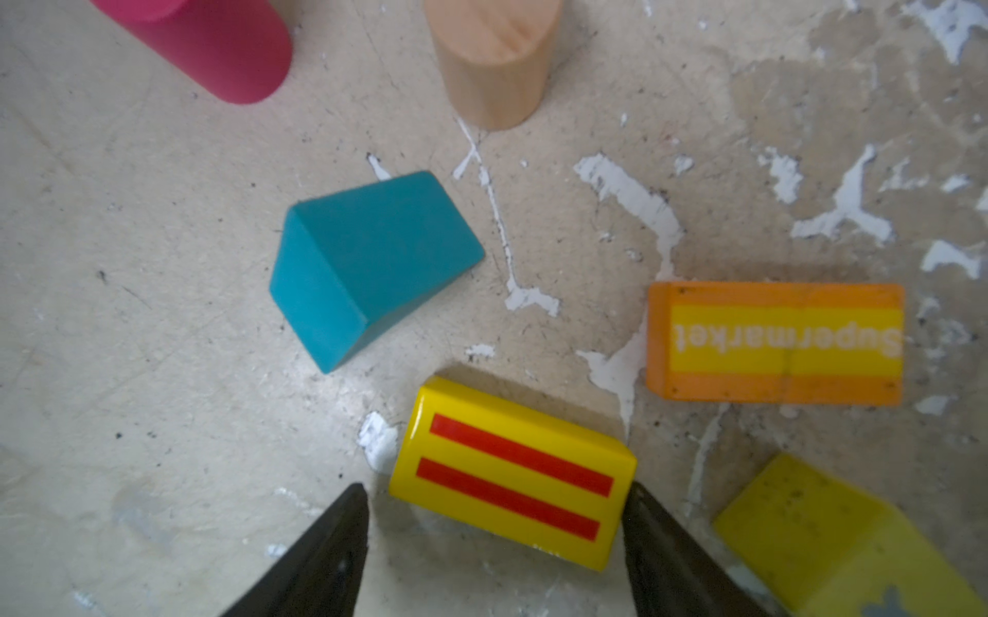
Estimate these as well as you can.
**Which of the yellow striped block near (513, 476) or the orange block near (775, 343) survives longer if the picture is cropped downward from its top?
(A) the yellow striped block (B) the orange block**
(A)

**If a horizontal line swept down the image from its top edge, which would it touch first, the orange block near (775, 343) or the yellow striped block near (513, 476)?
(A) the orange block (B) the yellow striped block**
(A)

**In 'from the camera, the orange block near (775, 343) is on the ___ of the yellow striped block near (513, 476)', which option is correct, left or right?
(A) right (B) left**
(A)

**When the yellow striped block near (513, 476) is pulled away from the orange block near (775, 343), which side of the yellow striped block near (513, 476) goes last, left or right?
(A) right (B) left**
(A)

